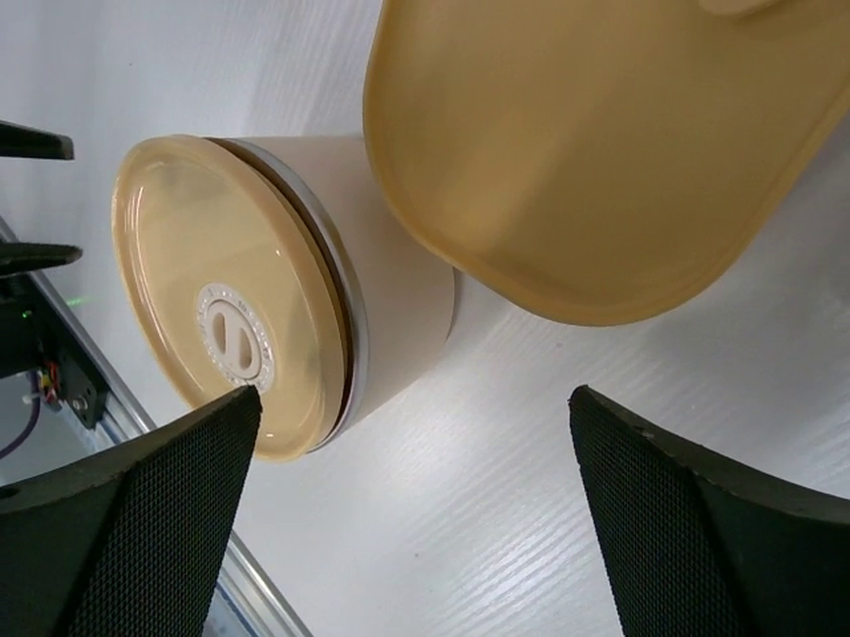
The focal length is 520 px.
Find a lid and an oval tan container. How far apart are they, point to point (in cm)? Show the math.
Lid: pixel (234, 299), depth ≈ 17.5 cm
Oval tan container: pixel (272, 272), depth ≈ 15.6 cm
Offset across the image ≈ 2.0 cm
Depth offset = 17.5 − 15.6 = 1.9 cm
Straight-line distance = √(offset across the image² + depth offset²) = √(2.0² + 1.9²) = 2.8 cm
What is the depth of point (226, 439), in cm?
12.3
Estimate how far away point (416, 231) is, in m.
0.14
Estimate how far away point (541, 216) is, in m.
0.13
